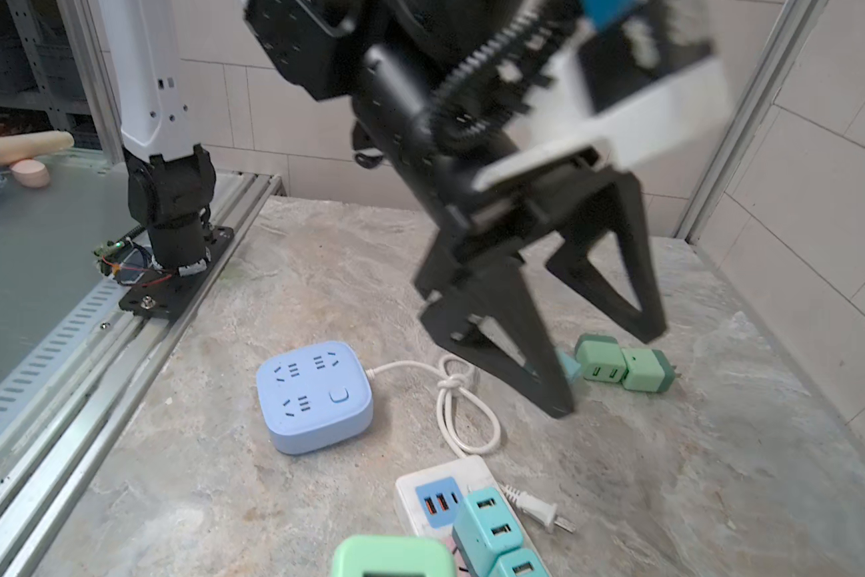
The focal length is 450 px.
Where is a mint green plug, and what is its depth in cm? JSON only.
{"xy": [650, 373], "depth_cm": 47.6}
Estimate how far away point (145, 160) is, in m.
0.469
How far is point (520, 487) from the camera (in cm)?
39.4
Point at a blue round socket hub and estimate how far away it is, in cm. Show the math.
Position in the image: (312, 385)
Endpoints: (263, 414), (367, 378)
Size in pixels = sqrt((367 - 263)^2 + (414 - 378)^2) = 110 px
Real size ≈ 9.7 cm
Distance = focal length * real size / size in pixels = 450 * 9.7 / 110 = 39.7 cm
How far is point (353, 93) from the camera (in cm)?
25.9
